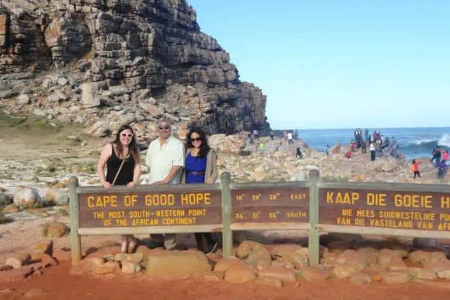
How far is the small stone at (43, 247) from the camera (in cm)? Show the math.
Opposite edges: (33, 250), (53, 250)
True size ≈ 31.0 cm
Size in the image = 53 − 33 = 20 px
Focal length ≈ 450 px
Distance from the camera = focal length × true size / size in the image = 450 × 31.0 / 20 = 697.5 cm
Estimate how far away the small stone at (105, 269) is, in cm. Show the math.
Opposite edges: (94, 270), (120, 266)
True size ≈ 36.0 cm
Size in the image = √((120 − 94)² + (270 − 266)²) = 26 px
Distance from the camera = focal length × true size / size in the image = 450 × 36.0 / 26 = 623.1 cm
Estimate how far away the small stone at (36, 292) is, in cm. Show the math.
Opposite edges: (23, 294), (45, 292)
True size ≈ 26.6 cm
Size in the image = √((45 − 23)² + (294 − 292)²) = 22 px
Distance from the camera = focal length × true size / size in the image = 450 × 26.6 / 22 = 544.1 cm
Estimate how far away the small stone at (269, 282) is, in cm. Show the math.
Opposite edges: (256, 279), (282, 283)
True size ≈ 33.8 cm
Size in the image = √((282 − 256)² + (283 − 279)²) = 26 px
Distance from the camera = focal length × true size / size in the image = 450 × 33.8 / 26 = 585.0 cm
